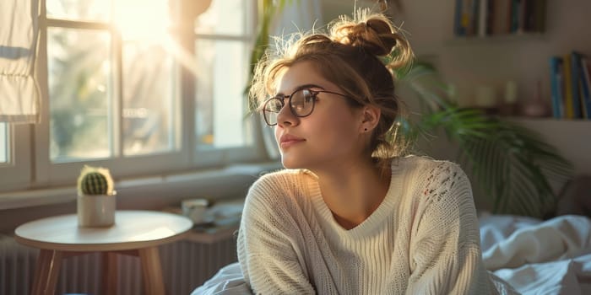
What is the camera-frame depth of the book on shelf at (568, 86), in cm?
323.8
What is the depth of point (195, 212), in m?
2.471
